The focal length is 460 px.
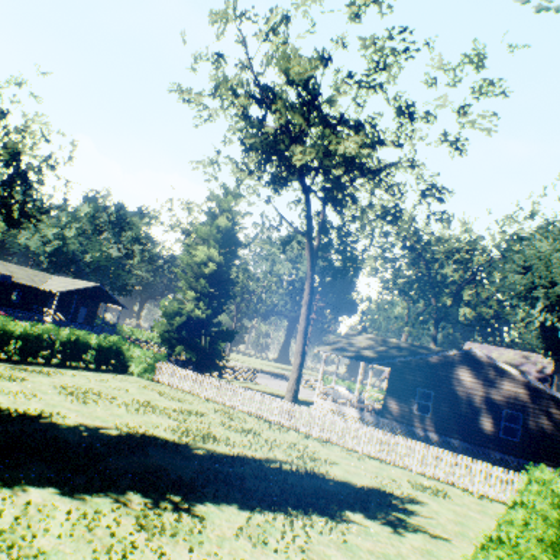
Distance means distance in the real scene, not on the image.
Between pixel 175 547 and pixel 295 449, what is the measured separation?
39.0ft

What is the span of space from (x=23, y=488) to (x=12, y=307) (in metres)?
55.7

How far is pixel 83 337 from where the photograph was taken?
28623 mm

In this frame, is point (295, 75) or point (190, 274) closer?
point (295, 75)

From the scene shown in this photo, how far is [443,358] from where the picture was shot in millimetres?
30390

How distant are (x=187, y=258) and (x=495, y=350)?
1988 inches

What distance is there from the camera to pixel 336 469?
18165 millimetres

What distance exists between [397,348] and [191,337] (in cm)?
1572

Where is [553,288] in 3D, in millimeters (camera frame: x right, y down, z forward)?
(17949, 521, 31329)

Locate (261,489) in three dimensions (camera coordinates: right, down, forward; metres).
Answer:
(-0.57, 5.96, 13.37)

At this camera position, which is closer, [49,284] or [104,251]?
[49,284]

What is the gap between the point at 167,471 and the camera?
12.9 metres

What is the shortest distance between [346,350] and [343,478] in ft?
57.7

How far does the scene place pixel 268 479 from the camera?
14546mm

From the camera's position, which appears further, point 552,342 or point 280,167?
point 552,342

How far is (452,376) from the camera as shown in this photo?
98.0 feet

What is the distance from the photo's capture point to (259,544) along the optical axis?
9726mm

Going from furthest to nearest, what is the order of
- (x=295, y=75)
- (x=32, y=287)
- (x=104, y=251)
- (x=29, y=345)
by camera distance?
(x=104, y=251), (x=32, y=287), (x=29, y=345), (x=295, y=75)

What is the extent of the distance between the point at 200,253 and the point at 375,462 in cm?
2113

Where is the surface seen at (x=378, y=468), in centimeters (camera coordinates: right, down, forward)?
(418, 807, 2039)

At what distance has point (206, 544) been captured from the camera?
911 centimetres

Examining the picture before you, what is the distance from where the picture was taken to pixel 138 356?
31.0 m

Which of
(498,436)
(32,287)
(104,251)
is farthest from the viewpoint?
(104,251)
